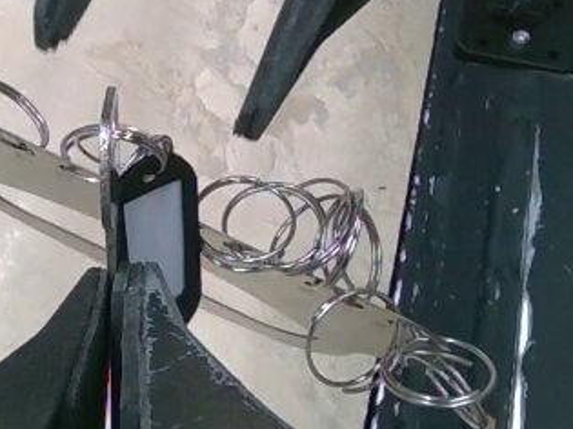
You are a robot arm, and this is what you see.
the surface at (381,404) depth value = 39.0 centimetres
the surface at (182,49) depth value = 47.8 centimetres
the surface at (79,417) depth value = 8.3 centimetres
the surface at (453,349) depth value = 40.4 centimetres
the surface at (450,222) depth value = 43.5 centimetres
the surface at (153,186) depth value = 15.0 centimetres
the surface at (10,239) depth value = 41.2 centimetres
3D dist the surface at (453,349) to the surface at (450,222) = 6.9 centimetres
